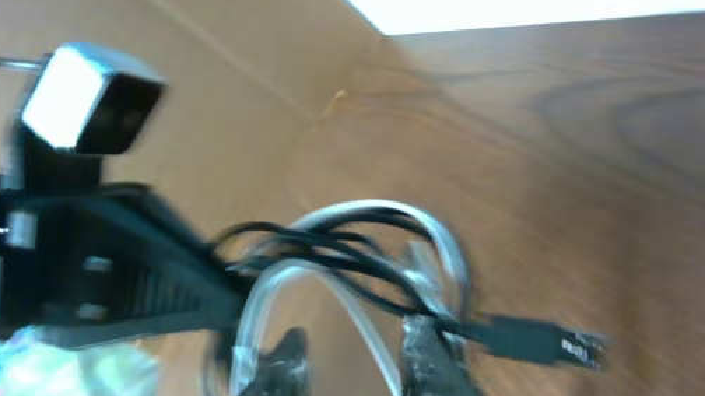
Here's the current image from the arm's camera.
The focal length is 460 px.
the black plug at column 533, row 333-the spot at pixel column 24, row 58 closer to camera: the black plug at column 533, row 333
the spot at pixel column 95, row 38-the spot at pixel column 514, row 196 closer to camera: the spot at pixel column 514, row 196
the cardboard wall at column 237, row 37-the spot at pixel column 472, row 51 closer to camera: the spot at pixel column 472, row 51
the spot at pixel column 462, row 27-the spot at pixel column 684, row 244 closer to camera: the spot at pixel column 684, row 244
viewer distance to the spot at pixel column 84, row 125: 7.1 inches
